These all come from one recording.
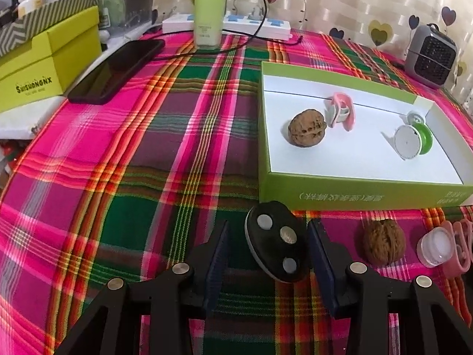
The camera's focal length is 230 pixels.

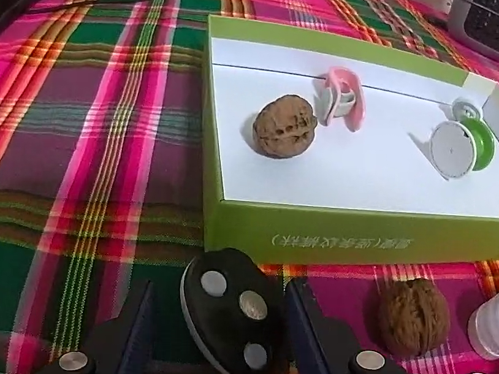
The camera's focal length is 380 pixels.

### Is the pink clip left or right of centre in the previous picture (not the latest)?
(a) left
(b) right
b

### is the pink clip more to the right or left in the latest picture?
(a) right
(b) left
a

